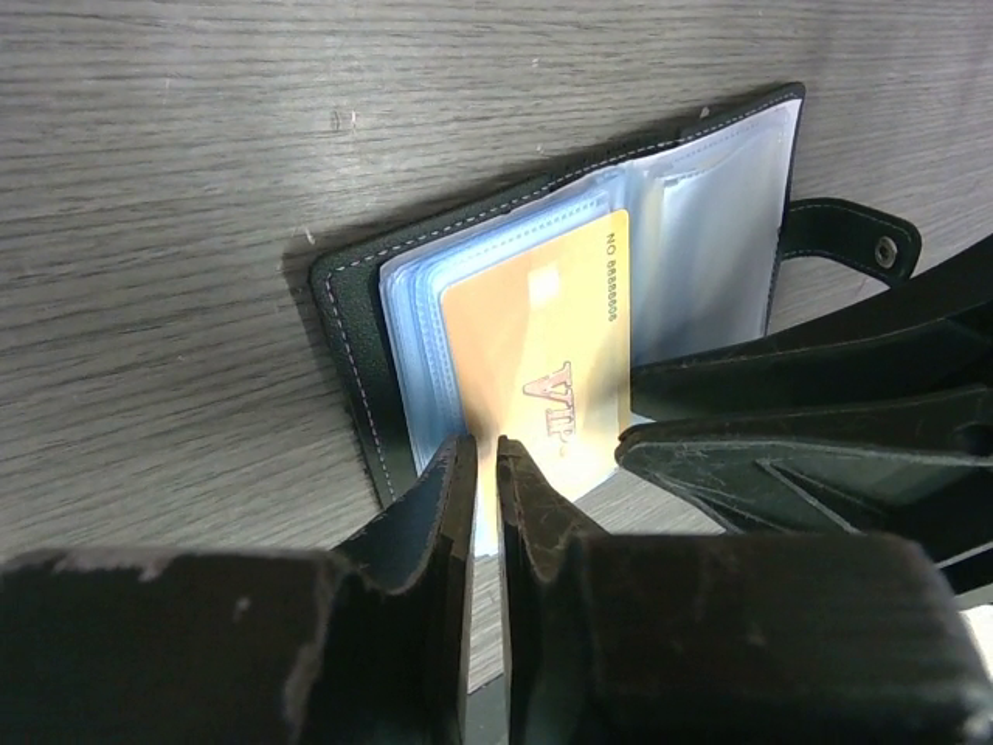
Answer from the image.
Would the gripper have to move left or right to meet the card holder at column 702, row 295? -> right
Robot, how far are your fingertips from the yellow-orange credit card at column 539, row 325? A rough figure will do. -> approx. 33 mm
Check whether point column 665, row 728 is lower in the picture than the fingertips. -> yes
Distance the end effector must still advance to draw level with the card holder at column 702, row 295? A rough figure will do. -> approx. 56 mm
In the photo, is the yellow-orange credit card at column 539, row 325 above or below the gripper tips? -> above
